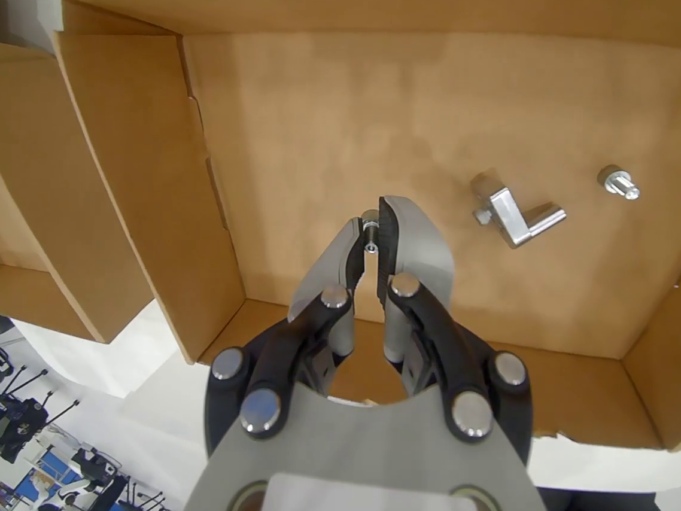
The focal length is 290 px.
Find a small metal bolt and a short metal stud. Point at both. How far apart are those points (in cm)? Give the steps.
Small metal bolt: pixel (371, 238), depth ≈ 12.2 cm
Short metal stud: pixel (617, 181), depth ≈ 13.9 cm
Offset across the image ≈ 12.6 cm
Depth offset = 13.9 - 12.2 = 1.7 cm
Total distance = √(offset across the image² + depth offset²) = √(12.6² + 1.7²) = 12.7 cm
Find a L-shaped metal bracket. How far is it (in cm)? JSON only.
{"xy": [508, 215], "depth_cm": 14.5}
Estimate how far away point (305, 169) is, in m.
0.179
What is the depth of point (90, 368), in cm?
41.7
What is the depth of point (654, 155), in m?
0.140
